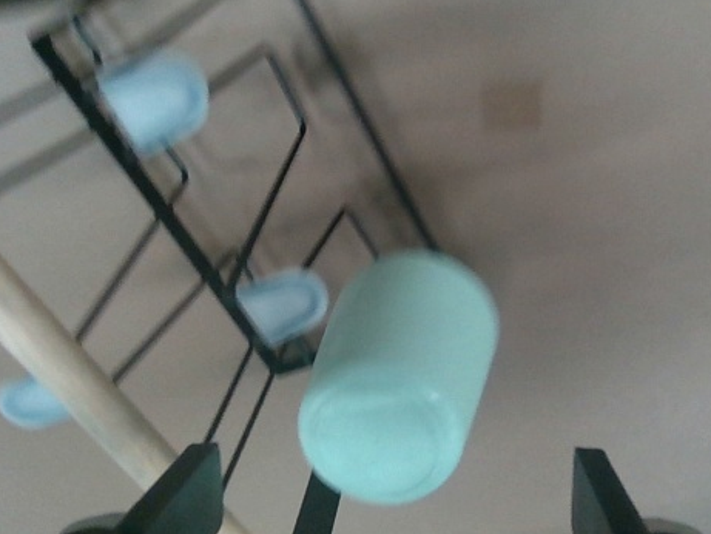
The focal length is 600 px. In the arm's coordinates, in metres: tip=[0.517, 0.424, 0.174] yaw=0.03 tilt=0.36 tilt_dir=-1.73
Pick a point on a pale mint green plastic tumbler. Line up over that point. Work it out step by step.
Pale mint green plastic tumbler: pixel (409, 344)
Going straight down, the gripper lands at: (428, 293)
Gap right in the image ≈ -0.005 m
Gap up in the image ≈ -0.006 m
Image right, in the arm's axes = (cos(yaw), sin(yaw)) = (cos(0.03), sin(0.03)) = (1.000, 0.030)
Image up, in the arm's axes = (-sin(yaw), cos(yaw)) = (-0.030, 1.000)
Move = gap right × image right + gap up × image up = -0.005 × (1.000, 0.030) + (-0.006) × (-0.030, 1.000) = (-0.005, -0.006) m
Goal = tip + move = (0.517, 0.424) + (-0.005, -0.006) = (0.512, 0.418) m
Distance to move = √((-0.005)² + (-0.006)²) = 0.008 m
Lined up before moving (within 0.02 m)? 0.008 < 0.02, so yes
